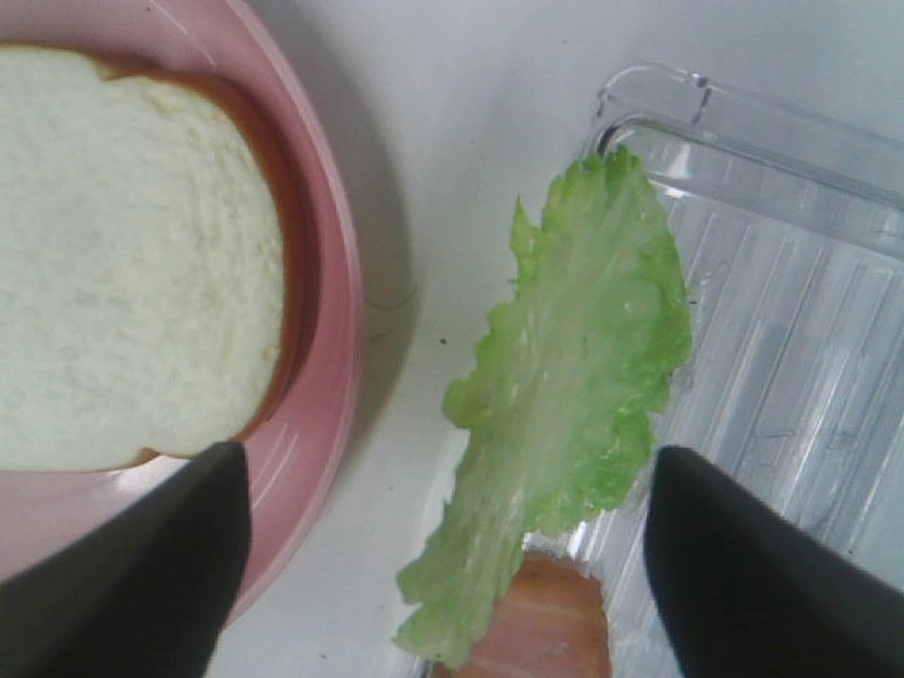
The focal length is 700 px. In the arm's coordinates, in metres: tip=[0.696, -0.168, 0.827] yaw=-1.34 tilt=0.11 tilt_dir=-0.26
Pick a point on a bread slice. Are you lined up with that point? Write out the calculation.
Bread slice: at (146, 197)
Going straight down, the gripper lands at: (452, 494)
Offset right in the picture ≈ -0.067 m
Offset up in the picture ≈ 0.043 m
Picture right, in the arm's axes = (cos(yaw), sin(yaw)) = (cos(-1.34), sin(-1.34)) = (0.229, -0.973)
Picture up, in the arm's axes = (-sin(yaw), cos(yaw)) = (0.973, 0.229)
Move = offset right × picture right + offset up × picture up = -0.067 × (0.229, -0.973) + 0.043 × (0.973, 0.229) = (0.026, 0.075) m
Target = tip + move = (0.696, -0.168) + (0.026, 0.075) = (0.722, -0.093) m
Distance to move = √(0.026² + 0.075²) = 0.079 m
Lined up (within 0.02 m)? 0.079 ≥ 0.02, so no
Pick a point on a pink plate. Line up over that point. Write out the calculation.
Pink plate: at (215, 36)
Going straight down, the gripper lands at: (452, 494)
Offset right in the picture ≈ -0.052 m
Offset up in the picture ≈ 0.080 m
Picture right, in the arm's axes = (cos(yaw), sin(yaw)) = (cos(-1.34), sin(-1.34)) = (0.229, -0.973)
Picture up, in the arm's axes = (-sin(yaw), cos(yaw)) = (0.973, 0.229)
Move = offset right × picture right + offset up × picture up = -0.052 × (0.229, -0.973) + 0.080 × (0.973, 0.229) = (0.066, 0.069) m
Target = tip + move = (0.696, -0.168) + (0.066, 0.069) = (0.762, -0.099) m
Distance to move = √(0.066² + 0.069²) = 0.095 m
Already lined up (within 0.02 m)? 0.095 ≥ 0.02, so no
